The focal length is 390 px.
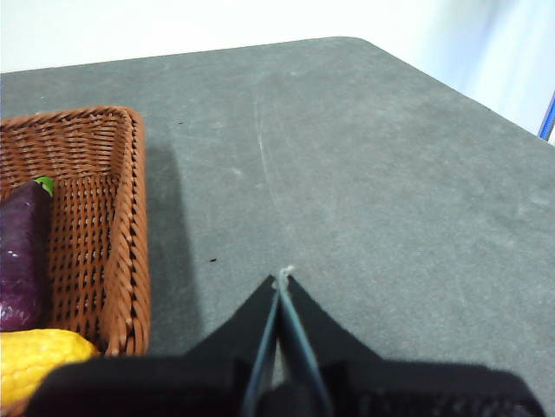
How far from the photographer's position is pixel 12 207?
262 millimetres

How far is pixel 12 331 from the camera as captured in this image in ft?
0.654

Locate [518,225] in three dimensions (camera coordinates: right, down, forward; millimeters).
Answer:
(194, 15, 327)

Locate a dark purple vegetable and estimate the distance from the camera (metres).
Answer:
[22,252], 0.226 metres

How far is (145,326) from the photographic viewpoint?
174mm

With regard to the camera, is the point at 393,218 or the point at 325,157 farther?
the point at 325,157

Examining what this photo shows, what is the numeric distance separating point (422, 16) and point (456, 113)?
43.6cm

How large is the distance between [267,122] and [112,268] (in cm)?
30.5

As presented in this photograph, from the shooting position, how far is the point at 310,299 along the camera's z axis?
0.360ft

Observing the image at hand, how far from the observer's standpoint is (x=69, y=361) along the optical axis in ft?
0.606

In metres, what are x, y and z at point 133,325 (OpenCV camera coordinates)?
(-0.066, 0.052, 0.171)

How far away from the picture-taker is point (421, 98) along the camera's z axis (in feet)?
1.749

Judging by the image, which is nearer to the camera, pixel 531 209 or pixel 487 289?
pixel 487 289

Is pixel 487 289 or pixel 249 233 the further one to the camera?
pixel 249 233

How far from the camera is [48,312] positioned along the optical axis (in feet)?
0.750

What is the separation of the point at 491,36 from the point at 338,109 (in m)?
0.629

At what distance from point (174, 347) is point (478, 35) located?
0.959m

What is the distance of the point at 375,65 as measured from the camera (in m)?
0.644
